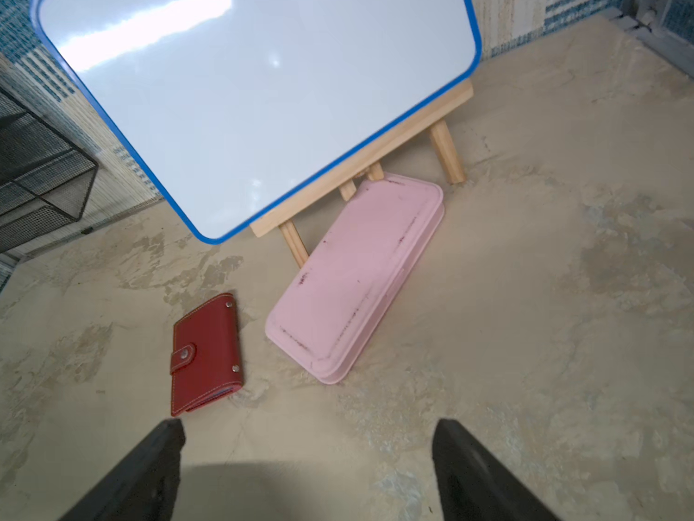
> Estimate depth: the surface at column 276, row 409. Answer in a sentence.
From where the picture was taken, the surface at column 276, row 409 is about 278 millimetres away.
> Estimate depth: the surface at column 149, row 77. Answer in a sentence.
From the viewpoint of this photo, the surface at column 149, row 77 is 229 millimetres away.
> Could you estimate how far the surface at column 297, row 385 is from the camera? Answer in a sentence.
The depth at the surface at column 297, row 385 is 284 millimetres.
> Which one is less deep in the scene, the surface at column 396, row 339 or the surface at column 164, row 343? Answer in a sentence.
Of the surface at column 396, row 339 and the surface at column 164, row 343, the shallower in depth is the surface at column 396, row 339.
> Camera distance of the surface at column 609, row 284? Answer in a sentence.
The range from the camera to the surface at column 609, row 284 is 254 millimetres.
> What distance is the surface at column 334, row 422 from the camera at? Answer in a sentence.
Along the camera's viewing axis, the surface at column 334, row 422 is 259 millimetres out.
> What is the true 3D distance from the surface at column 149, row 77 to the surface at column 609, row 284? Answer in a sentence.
The surface at column 149, row 77 and the surface at column 609, row 284 are 377 millimetres apart.
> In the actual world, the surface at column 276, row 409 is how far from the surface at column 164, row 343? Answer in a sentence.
A straight line from the surface at column 276, row 409 to the surface at column 164, row 343 would be 186 millimetres long.
